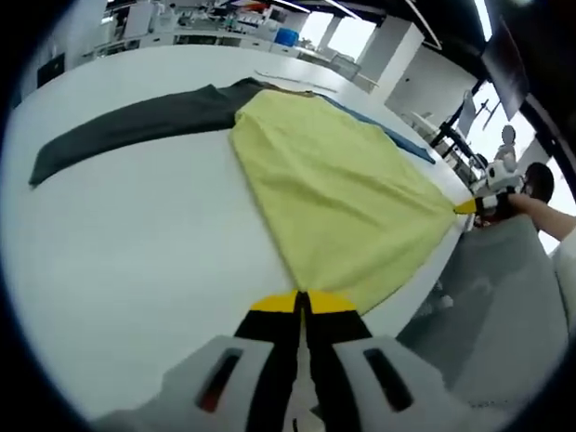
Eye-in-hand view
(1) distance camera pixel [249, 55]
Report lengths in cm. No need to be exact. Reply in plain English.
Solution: Close to 60cm.
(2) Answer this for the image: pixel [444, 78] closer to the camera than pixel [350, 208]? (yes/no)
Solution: No.
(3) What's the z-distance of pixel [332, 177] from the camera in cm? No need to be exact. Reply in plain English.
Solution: The depth is 22cm.
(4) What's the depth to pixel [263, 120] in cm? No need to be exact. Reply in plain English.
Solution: Roughly 24cm from the viewpoint.
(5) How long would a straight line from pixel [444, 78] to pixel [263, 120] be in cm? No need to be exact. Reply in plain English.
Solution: They're about 547cm apart.
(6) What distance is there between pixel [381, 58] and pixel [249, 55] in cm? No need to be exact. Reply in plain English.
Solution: Approximately 418cm.
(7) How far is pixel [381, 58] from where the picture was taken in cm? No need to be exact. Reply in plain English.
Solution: Roughly 286cm.
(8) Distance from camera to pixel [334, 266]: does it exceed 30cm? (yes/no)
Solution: No.
